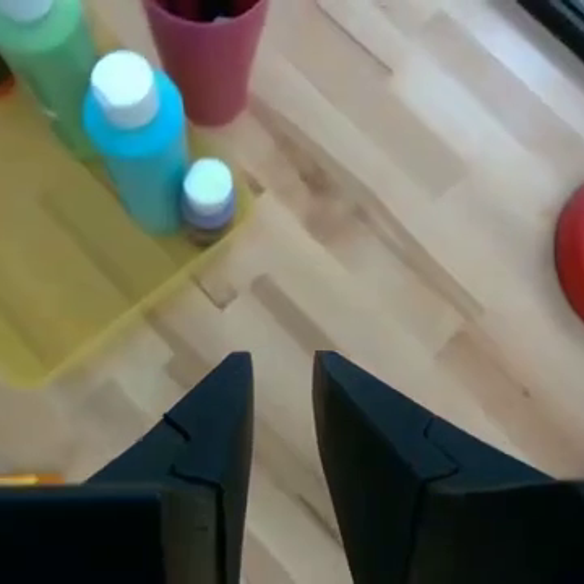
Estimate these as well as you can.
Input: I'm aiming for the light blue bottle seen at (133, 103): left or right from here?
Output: left
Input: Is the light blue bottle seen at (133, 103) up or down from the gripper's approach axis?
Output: up
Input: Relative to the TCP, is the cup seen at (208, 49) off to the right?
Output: no
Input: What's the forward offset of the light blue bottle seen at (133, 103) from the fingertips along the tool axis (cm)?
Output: roughly 15.1 cm
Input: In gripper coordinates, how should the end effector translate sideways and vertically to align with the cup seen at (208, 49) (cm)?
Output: 3.1 cm left, 7.7 cm up
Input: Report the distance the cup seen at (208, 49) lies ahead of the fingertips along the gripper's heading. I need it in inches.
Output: roughly 9.3 in
